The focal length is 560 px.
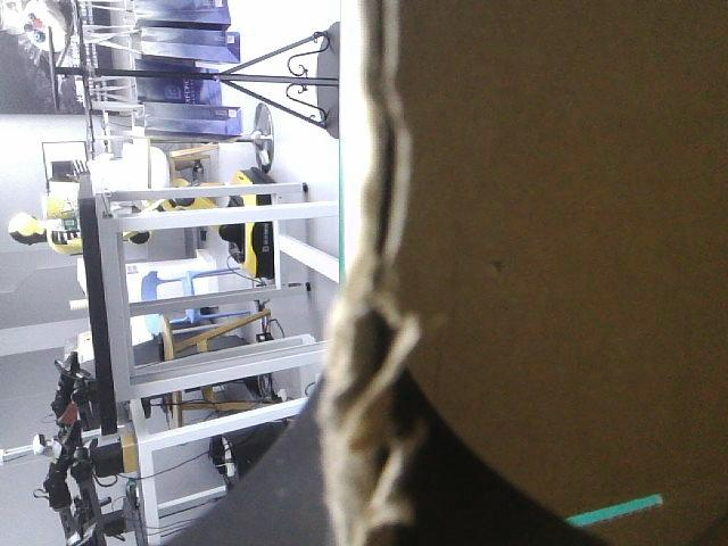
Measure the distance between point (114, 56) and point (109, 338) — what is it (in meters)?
0.898

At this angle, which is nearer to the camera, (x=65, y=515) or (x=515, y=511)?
(x=515, y=511)

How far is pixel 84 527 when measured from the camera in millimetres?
1884

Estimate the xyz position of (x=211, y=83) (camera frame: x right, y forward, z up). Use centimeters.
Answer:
(-51.5, 196.0, 56.1)

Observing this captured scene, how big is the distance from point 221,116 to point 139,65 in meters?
0.298

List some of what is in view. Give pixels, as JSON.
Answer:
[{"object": "board", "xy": [546, 228]}]

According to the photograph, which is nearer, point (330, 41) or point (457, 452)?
point (457, 452)

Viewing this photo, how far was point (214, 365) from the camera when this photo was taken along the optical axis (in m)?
2.054

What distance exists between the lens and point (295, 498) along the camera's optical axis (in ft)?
0.222

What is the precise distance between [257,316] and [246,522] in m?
3.260

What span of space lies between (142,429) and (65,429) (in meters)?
0.241

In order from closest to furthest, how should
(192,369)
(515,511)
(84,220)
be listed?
(515,511) → (84,220) → (192,369)

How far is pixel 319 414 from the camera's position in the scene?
0.090m

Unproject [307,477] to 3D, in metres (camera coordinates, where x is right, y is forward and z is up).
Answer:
(-0.007, 0.073, -0.030)

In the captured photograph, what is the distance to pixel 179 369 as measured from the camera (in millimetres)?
1999

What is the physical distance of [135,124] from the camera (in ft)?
6.160

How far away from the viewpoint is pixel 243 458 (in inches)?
84.86

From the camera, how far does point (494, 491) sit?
6.8 cm
